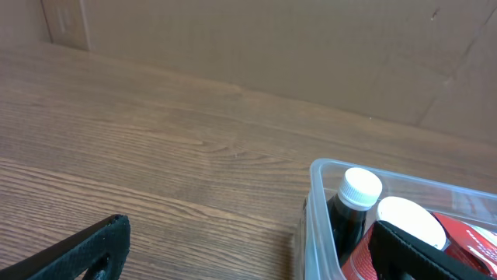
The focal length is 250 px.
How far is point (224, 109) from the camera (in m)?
0.49
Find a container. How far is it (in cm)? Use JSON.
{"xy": [467, 204], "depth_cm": 24.9}
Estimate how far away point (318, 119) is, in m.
0.54
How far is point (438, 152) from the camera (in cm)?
51.8
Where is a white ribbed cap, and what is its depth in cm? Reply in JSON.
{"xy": [359, 190], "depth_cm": 18.9}
